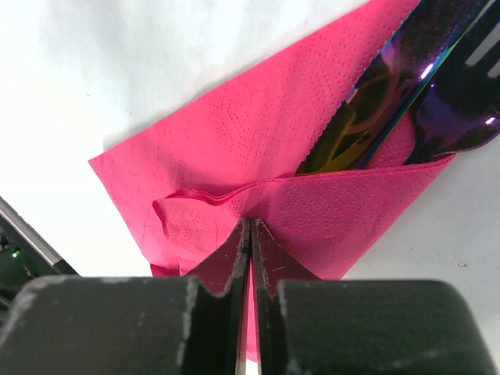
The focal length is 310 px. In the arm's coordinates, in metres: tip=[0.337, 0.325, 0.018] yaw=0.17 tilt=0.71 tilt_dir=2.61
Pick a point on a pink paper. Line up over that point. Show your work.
Pink paper: pixel (217, 162)
Going straight down, the gripper lands at: (255, 220)
Error right in the image ≈ -0.022 m
Error up in the image ≈ 0.027 m
Image right, in the arm's axes = (cos(yaw), sin(yaw)) = (cos(0.17), sin(0.17)) = (0.986, 0.169)
Image up, in the arm's axes = (-sin(yaw), cos(yaw)) = (-0.169, 0.986)
Move = error right × image right + error up × image up = -0.022 × (0.986, 0.169) + 0.027 × (-0.169, 0.986) = (-0.026, 0.023) m
Goal = tip + move = (0.337, 0.325) + (-0.026, 0.023) = (0.311, 0.348) m
Distance to move = √((-0.026)² + 0.023²) = 0.035 m
Lined up already (within 0.02 m)? 0.035 ≥ 0.02, so no
